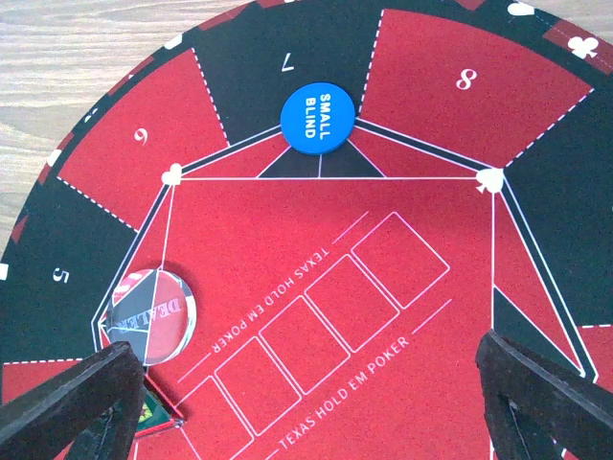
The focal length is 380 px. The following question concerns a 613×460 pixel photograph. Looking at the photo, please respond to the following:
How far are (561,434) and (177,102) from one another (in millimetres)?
280

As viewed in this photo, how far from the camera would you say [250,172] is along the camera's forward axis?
0.247m

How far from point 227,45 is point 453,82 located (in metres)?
0.159

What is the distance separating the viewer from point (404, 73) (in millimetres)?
235

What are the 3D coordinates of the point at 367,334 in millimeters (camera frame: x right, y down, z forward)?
(34, 59, 212)

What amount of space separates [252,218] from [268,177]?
0.094 ft

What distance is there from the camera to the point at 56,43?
0.312m

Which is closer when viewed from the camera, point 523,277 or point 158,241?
point 523,277

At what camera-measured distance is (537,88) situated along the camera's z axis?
214mm

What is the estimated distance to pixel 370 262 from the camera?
0.219 metres

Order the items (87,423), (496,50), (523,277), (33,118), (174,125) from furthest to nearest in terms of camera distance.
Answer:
(33,118) → (174,125) → (496,50) → (523,277) → (87,423)

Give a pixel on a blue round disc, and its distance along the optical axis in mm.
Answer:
(320,120), 239 mm

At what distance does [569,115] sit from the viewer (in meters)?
0.208

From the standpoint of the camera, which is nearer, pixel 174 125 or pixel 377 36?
pixel 377 36

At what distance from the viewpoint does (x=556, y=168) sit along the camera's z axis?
20.5cm

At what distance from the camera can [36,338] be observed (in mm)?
262

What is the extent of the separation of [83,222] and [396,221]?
220mm

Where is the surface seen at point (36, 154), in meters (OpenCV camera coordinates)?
(-0.216, -0.061, 0.295)

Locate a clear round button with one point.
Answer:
(153, 314)
